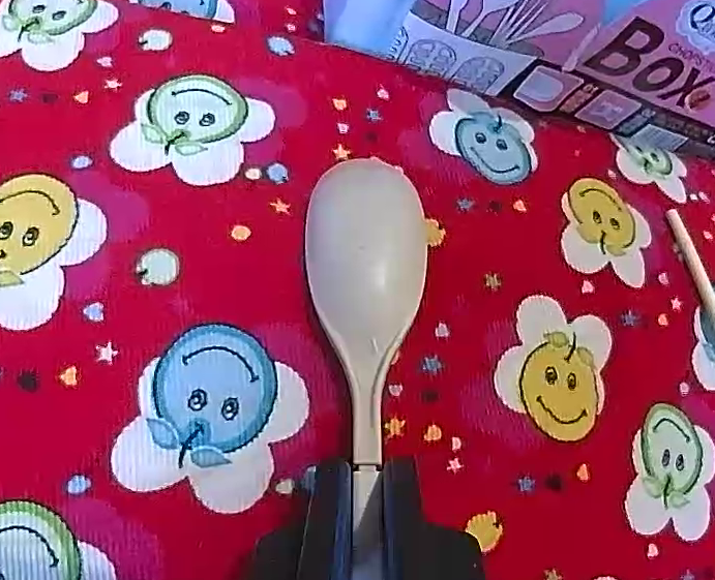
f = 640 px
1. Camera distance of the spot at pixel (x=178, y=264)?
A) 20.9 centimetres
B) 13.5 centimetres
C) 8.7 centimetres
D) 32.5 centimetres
B)
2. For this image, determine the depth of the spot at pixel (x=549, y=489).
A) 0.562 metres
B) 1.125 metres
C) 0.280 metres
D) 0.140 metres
D)
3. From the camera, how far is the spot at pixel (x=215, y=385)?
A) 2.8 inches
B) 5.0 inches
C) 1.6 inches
B)
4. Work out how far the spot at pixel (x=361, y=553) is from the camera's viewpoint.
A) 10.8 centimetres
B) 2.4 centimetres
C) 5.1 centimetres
A)
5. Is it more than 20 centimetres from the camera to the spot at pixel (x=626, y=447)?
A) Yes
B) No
B)
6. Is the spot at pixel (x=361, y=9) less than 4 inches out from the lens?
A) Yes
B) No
B)
